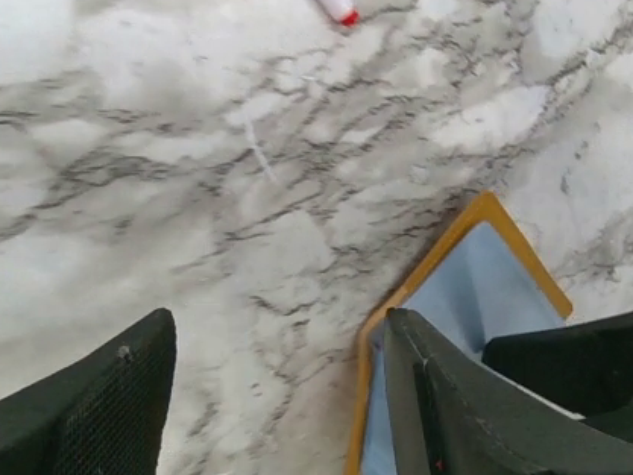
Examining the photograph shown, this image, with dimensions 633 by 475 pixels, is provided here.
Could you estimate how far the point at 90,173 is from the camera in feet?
0.706

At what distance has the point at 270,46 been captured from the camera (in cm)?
24.1

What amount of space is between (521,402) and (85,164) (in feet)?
0.550

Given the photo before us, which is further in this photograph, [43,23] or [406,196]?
[406,196]

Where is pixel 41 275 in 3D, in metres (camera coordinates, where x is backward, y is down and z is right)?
(-0.213, 0.012, -0.090)

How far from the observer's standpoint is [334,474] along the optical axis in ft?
0.971

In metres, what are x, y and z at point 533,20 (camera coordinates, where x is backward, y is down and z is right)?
(-0.309, -0.102, 0.102)

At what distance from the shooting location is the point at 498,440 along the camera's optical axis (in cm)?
7.5

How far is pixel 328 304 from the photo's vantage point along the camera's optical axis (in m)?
0.277

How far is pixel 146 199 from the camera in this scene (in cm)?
22.7

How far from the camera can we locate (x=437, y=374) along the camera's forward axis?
103 millimetres

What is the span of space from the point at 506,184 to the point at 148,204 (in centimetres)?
17.7

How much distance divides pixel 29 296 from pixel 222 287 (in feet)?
0.224

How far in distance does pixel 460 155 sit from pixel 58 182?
0.573 feet

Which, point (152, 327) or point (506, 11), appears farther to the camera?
point (506, 11)

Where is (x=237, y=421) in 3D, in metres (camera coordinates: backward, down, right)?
(-0.263, 0.074, -0.032)

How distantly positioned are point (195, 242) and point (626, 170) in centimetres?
25.6

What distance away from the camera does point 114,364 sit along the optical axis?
10.5 cm

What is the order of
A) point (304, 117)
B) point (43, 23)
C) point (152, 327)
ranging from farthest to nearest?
point (304, 117) → point (43, 23) → point (152, 327)

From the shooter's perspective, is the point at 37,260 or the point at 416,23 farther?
the point at 416,23

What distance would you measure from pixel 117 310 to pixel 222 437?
0.071 metres

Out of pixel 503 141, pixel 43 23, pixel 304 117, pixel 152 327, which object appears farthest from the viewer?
pixel 503 141

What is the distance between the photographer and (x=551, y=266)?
1.146 ft
